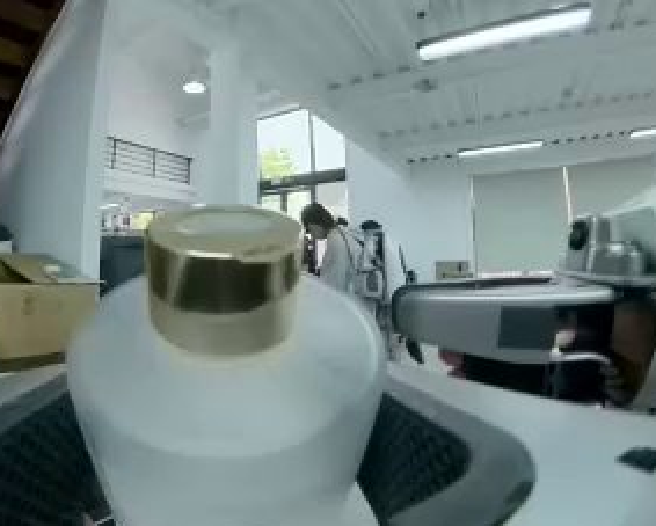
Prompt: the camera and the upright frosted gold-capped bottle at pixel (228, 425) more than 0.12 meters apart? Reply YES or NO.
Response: NO

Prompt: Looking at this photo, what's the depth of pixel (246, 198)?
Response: 2.05 meters

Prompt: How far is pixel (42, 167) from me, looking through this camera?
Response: 1.50 meters

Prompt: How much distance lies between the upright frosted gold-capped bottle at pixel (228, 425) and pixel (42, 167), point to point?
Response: 2.22 meters

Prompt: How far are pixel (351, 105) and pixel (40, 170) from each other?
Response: 3.01 meters

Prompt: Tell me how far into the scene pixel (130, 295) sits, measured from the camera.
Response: 0.07 meters

